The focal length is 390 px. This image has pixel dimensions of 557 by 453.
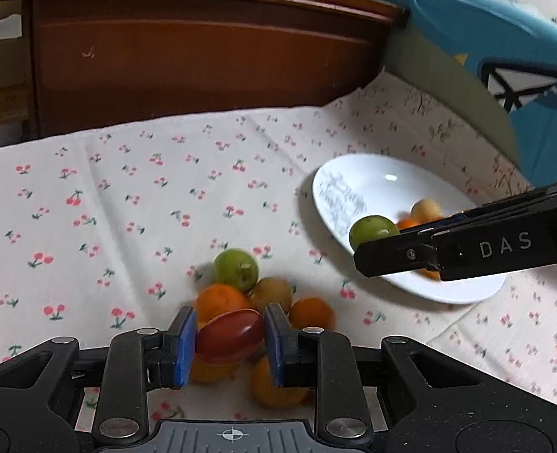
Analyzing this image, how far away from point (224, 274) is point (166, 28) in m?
0.29

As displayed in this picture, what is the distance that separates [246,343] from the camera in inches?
5.63

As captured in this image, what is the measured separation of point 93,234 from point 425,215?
0.28 meters

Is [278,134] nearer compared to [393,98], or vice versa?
[278,134]

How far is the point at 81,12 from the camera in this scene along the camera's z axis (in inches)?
12.40

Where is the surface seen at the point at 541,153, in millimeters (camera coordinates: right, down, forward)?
(272, -72, 326)

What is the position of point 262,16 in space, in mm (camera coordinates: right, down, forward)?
(-14, -241, 402)

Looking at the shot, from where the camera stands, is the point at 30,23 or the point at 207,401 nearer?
the point at 207,401

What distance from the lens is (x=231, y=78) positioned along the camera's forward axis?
0.44 meters

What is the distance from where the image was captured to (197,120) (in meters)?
0.41

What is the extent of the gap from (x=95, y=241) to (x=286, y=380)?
20.1 cm

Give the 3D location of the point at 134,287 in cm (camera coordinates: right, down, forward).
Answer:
(-9.1, 3.9, 23.4)

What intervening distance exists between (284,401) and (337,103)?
410mm

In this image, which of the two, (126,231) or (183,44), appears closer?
(126,231)

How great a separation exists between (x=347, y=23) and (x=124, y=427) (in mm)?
505

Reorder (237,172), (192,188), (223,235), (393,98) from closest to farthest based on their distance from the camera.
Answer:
(223,235) → (192,188) → (237,172) → (393,98)

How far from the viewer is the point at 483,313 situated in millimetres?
289

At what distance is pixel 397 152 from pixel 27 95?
1.451ft

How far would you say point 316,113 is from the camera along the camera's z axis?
1.584 ft

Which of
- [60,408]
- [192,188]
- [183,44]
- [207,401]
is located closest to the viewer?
[60,408]

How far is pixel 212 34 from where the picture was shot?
39.3 centimetres

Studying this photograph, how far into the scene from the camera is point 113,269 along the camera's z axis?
23.9cm

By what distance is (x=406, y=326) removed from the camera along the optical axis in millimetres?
265
